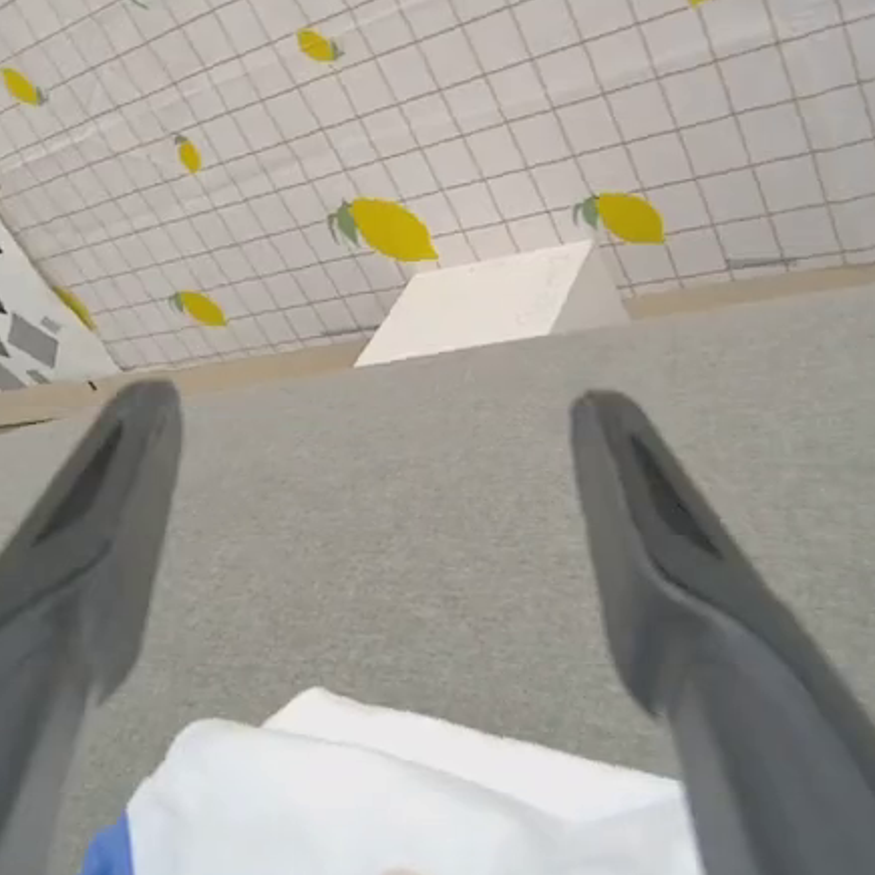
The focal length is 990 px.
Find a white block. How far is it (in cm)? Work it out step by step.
Location: (534, 292)
Opposite edges: (384, 318), (610, 280)
Span in pixels = sqrt((610 - 384)^2 + (318 - 280)^2) = 229 px
Physical span ≈ 23.7 cm
Depth = focal length * physical span / span in pixels = 990 * 23.7 / 229 = 102.5 cm
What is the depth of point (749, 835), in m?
0.073
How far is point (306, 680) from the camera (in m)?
0.324
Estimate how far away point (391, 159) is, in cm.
102.6
